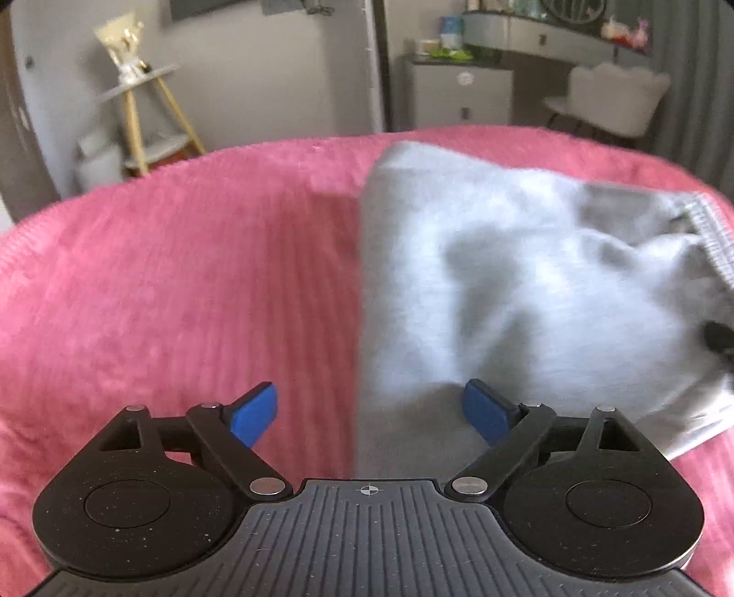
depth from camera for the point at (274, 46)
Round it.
126 cm
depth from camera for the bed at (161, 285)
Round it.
27 cm
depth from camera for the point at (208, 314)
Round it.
24 cm
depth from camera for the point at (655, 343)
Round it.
14 cm
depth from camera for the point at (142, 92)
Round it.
129 cm
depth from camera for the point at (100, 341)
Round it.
23 cm
